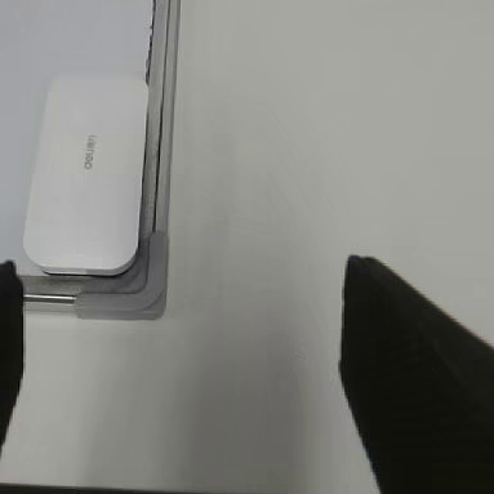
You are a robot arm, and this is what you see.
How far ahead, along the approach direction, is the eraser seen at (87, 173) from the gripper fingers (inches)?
8.9in in the pointing direction.

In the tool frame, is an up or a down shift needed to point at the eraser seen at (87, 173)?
To aim directly at the eraser seen at (87, 173), the end effector must shift, in its own frame, down.

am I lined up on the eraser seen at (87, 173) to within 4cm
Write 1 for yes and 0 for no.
0

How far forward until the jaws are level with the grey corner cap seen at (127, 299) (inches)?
Approx. 7.1in.

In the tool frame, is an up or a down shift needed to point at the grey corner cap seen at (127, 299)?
For pointing at the grey corner cap seen at (127, 299), the required vertical shift in the gripper's own frame is down.

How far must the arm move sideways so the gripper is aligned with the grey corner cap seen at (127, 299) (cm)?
Roughly 2.6cm left for the grey corner cap seen at (127, 299).

